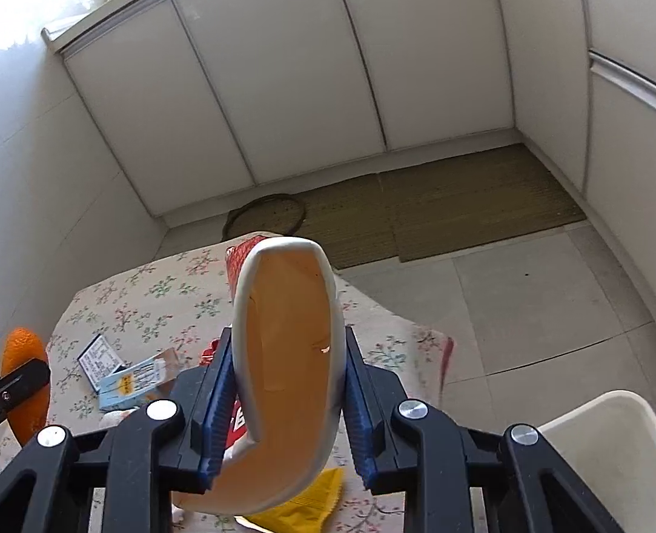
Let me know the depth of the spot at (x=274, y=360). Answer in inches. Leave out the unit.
3.9
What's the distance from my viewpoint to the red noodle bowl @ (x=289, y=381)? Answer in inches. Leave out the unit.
3.9
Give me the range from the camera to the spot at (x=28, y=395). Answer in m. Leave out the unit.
0.153
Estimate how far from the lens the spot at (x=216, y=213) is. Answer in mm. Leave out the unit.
1188
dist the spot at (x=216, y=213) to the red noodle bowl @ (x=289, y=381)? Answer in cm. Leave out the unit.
116.4
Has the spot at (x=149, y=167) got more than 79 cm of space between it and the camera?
Yes.
